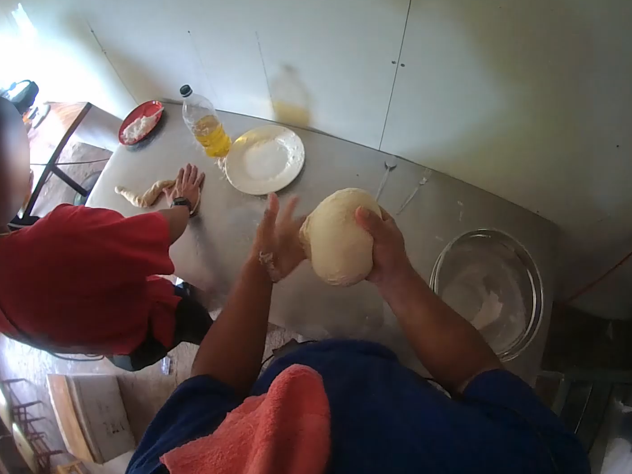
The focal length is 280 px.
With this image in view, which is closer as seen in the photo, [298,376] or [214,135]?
[298,376]

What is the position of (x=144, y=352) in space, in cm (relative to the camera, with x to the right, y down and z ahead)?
(-46.6, 31.1, 58.8)

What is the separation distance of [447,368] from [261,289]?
1.063ft

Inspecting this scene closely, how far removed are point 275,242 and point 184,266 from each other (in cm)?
47.4

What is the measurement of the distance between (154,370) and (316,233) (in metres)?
1.72

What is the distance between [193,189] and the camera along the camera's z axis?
81.0 cm

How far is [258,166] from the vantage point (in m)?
0.84

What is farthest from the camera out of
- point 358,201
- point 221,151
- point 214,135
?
point 221,151

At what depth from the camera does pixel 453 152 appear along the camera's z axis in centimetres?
64.8

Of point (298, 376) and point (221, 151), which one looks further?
point (221, 151)

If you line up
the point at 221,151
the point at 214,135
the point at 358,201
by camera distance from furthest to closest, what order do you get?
the point at 221,151, the point at 214,135, the point at 358,201

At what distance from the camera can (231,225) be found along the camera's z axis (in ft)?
2.72

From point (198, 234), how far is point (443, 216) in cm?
77.5

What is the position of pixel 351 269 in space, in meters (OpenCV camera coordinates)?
(0.050, 0.046, 0.385)

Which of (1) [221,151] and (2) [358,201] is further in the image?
(1) [221,151]

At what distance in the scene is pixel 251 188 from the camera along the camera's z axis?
2.682ft

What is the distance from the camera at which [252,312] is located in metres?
0.42

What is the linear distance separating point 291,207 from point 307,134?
43.0 centimetres

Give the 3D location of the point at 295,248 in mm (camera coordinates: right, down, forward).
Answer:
(-36, 20, 497)

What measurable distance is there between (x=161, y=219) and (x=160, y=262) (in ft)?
0.29

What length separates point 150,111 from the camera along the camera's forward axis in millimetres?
964

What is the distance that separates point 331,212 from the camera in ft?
1.22

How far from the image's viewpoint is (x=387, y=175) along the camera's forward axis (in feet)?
2.65
